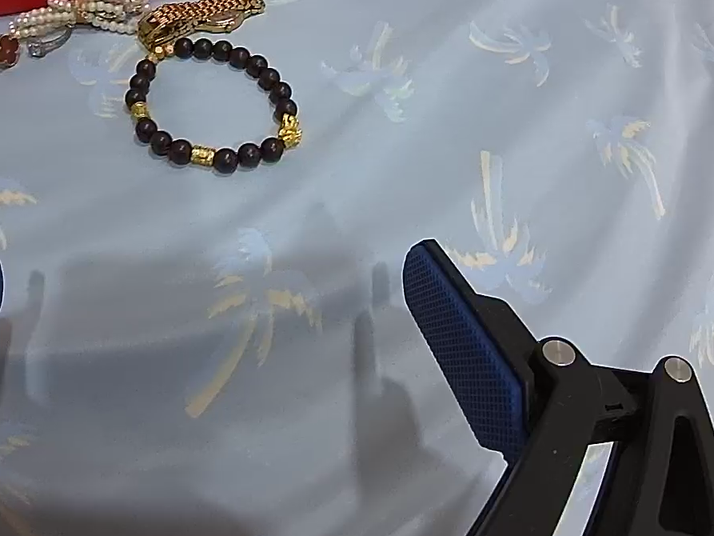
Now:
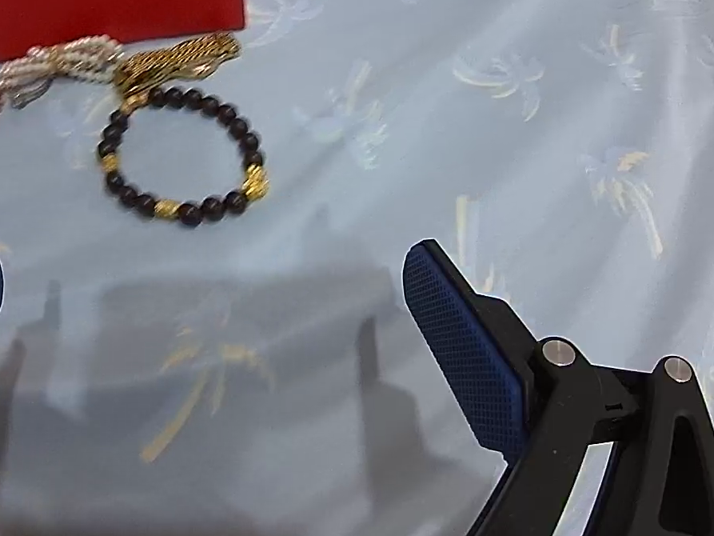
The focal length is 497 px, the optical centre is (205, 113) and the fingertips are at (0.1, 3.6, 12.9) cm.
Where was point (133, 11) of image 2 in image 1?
out of view
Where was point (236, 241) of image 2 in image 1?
[274, 186]
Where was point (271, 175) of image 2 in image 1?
[304, 124]
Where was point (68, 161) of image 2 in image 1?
[94, 109]
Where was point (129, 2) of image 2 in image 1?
out of view
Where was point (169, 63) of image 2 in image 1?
[195, 16]
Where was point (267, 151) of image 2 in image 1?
[298, 102]
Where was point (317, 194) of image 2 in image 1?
[351, 143]
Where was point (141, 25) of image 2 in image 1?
out of view
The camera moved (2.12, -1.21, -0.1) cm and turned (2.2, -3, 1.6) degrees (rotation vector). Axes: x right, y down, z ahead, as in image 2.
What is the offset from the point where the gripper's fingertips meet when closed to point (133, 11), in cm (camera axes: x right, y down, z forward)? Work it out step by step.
In image 1: out of view, so can't triangulate
Depth: about 21.9 cm
Right of the camera: about -3.3 cm
Down from the camera: about -4.6 cm
From the fingertips = (right, down, depth) - fingertips = (-3.3, -4.6, 21.9) - (0.1, 3.6, 12.9) = (-3.4, -8.2, 9.0) cm
Would closing now pinch that exact spot? no
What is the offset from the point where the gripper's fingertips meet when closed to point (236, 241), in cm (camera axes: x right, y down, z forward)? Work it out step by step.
In image 1: (274, 186)
Lens distortion: small
With the camera's turn undone = (274, 186) rotated by (-2.2, 3, -1.6) degrees = (304, 204)
Disparity in x = 304 - 236 = 68 px
Pixels from centre = 304 - 205 = 99 px
Depth = (focal length * move right - pixels from centre * move ahead) / disparity = (497 * 2.12 - 99 * (-0.1)) / 68 = (1053.64 - (-9.9)) / 68 = 1063.54 / 68 = 15.6 cm
Right of the camera = (x - centre x) * depth / focal length = (236 - 205) * 15.6 / 497 = 1.0 cm
Down from the camera = (y - centre y) * depth / focal length = (241 - 113) * 15.6 / 497 = 4.0 cm
From the fingertips = (right, down, depth) - fingertips = (1.0, 4.0, 15.6) - (0.1, 3.6, 12.9) = (0.9, 0.4, 2.7) cm
Would closing now pinch that exact spot? no
